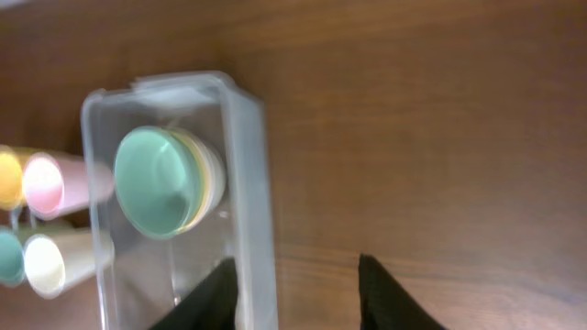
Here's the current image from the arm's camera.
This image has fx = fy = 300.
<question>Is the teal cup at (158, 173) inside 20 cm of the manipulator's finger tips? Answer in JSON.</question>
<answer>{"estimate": false}</answer>
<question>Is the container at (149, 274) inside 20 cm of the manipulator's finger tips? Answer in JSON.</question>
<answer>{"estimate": false}</answer>
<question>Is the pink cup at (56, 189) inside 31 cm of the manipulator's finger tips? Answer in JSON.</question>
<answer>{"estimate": false}</answer>
